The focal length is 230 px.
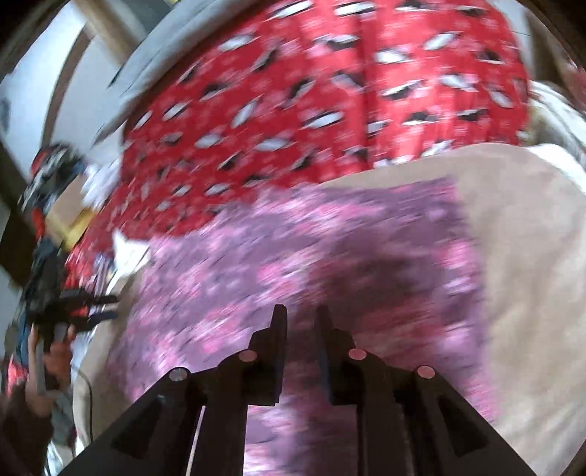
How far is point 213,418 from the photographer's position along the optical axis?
45mm

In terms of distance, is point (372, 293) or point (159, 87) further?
point (159, 87)

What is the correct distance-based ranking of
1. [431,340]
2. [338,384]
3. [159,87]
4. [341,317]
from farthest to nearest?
[159,87]
[341,317]
[431,340]
[338,384]

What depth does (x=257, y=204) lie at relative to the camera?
0.931ft

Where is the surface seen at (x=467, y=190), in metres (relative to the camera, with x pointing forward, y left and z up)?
(0.155, -0.152, 0.044)

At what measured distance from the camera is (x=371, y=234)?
171 mm

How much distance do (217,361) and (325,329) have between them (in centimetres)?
11.4

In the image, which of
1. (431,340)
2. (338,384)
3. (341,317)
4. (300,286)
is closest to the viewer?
(338,384)

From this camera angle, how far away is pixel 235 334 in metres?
0.166

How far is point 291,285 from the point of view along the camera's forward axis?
0.576 ft

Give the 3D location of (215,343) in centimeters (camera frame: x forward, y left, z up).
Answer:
(16.8, 6.5, -8.7)

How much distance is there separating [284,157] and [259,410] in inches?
12.56

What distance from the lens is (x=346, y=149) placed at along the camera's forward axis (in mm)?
305

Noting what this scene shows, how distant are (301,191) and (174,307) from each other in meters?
0.200

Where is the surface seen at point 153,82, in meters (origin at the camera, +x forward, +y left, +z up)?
(0.247, 0.218, 0.248)

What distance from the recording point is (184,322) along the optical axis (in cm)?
20.4

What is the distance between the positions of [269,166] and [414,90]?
245 millimetres

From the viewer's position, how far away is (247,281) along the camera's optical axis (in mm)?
203

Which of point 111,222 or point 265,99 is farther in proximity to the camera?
point 111,222

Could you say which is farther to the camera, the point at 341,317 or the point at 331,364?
the point at 341,317

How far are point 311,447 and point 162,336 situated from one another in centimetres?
19.9

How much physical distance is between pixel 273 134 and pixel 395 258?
0.252m

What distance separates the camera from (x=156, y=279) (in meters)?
0.300
